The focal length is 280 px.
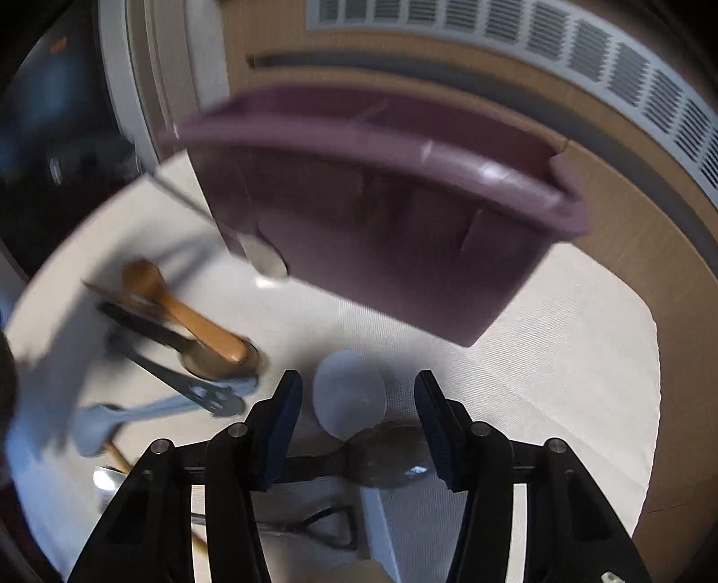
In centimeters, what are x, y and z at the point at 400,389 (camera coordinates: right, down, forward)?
(2.2, 4.4, 13.7)

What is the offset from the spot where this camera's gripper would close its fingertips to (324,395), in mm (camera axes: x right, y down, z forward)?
(-17, 8, 0)

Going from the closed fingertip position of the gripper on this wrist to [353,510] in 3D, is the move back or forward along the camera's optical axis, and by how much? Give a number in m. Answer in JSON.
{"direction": "back", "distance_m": 0.028}

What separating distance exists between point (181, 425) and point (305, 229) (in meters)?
0.125

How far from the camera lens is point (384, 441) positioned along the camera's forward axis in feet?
0.375

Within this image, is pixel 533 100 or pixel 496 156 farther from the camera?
pixel 533 100

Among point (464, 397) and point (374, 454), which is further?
point (464, 397)

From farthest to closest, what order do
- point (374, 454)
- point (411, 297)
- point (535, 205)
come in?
point (411, 297) → point (374, 454) → point (535, 205)

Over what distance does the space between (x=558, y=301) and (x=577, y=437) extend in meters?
0.103

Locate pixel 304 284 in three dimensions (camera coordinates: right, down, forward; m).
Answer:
(-0.033, -0.012, 0.172)

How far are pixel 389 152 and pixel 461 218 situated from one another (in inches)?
1.24

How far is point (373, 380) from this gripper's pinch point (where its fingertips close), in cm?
0.7

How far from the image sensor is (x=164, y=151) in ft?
1.188

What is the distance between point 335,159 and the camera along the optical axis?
0.078 metres

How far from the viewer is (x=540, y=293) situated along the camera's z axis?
0.573 feet

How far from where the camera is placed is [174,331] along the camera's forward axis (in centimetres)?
14.7

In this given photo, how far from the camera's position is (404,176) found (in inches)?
2.85

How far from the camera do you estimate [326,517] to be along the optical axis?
0.099 m

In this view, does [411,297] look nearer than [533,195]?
No

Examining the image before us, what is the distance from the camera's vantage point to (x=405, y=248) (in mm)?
107

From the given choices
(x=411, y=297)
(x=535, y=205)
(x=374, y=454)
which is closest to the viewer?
(x=535, y=205)

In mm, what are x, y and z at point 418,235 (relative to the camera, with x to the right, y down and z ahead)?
(23, -25, 98)

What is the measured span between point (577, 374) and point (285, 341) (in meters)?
0.190

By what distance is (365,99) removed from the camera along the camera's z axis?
0.415 feet

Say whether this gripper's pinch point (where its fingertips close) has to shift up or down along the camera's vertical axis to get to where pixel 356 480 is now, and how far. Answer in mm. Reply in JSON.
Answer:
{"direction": "down", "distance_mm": 41}

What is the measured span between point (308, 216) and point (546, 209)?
0.309 ft

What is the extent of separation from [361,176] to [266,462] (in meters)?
0.094
